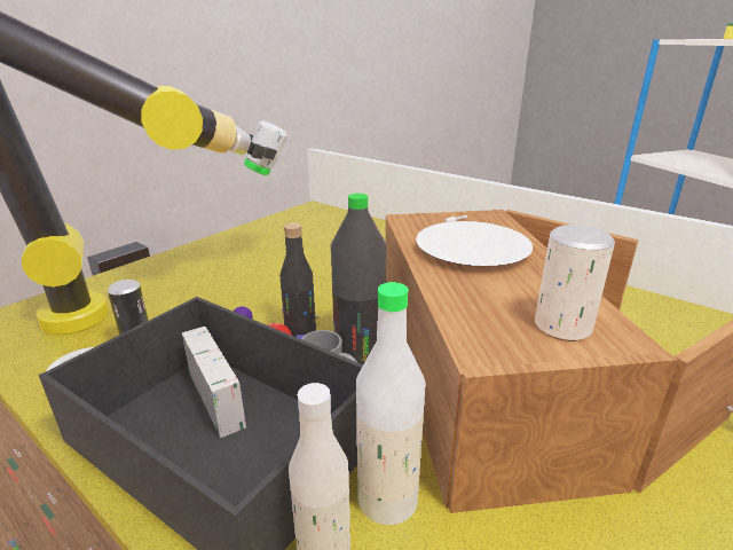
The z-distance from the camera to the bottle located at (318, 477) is 18.0 inches.
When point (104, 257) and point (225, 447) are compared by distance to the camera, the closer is point (225, 447).
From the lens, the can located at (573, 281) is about 20.5 inches away.
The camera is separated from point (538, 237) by 37.0 inches.
